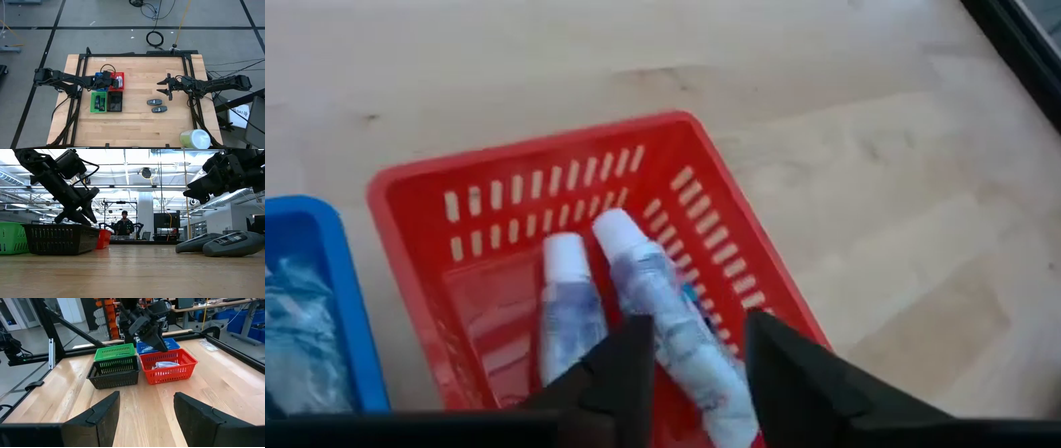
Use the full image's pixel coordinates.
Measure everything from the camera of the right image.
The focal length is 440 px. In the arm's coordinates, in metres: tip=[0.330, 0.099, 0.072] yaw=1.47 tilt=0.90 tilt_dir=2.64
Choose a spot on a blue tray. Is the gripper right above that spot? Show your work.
Blue tray: at (339, 269)
Going straight down, the gripper lands at: (597, 374)
Offset right in the image ~ -0.082 m
Offset up in the image ~ 0.009 m
Image right, in the arm's axes = (cos(yaw), sin(yaw)) = (cos(1.47), sin(1.47)) = (0.101, 0.995)
Image up, in the arm's axes = (-sin(yaw), cos(yaw)) = (-0.995, 0.101)
Move = offset right * image right + offset up * image up = -0.082 * (0.101, 0.995) + 0.009 * (-0.995, 0.101) = (-0.017, -0.081) m
Target = tip + move = (0.330, 0.099) + (-0.017, -0.081) = (0.313, 0.018) m
Distance to move = sqrt((-0.017)**2 + (-0.081)**2) = 0.083 m
Lined up (within 0.02 m)? 0.083 >= 0.02, so no
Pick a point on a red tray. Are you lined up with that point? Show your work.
Red tray: at (413, 202)
Going straight down, the gripper lands at: (597, 374)
Offset right in the image ~ -0.073 m
Offset up in the image ~ 0.036 m
Image right, in the arm's axes = (cos(yaw), sin(yaw)) = (cos(1.47), sin(1.47)) = (0.101, 0.995)
Image up, in the arm's axes = (-sin(yaw), cos(yaw)) = (-0.995, 0.101)
Move = offset right * image right + offset up * image up = -0.073 * (0.101, 0.995) + 0.036 * (-0.995, 0.101) = (-0.043, -0.069) m
Target = tip + move = (0.330, 0.099) + (-0.043, -0.069) = (0.287, 0.030) m
Distance to move = sqrt((-0.043)**2 + (-0.069)**2) = 0.081 m
Lined up (within 0.02 m)? 0.081 >= 0.02, so no
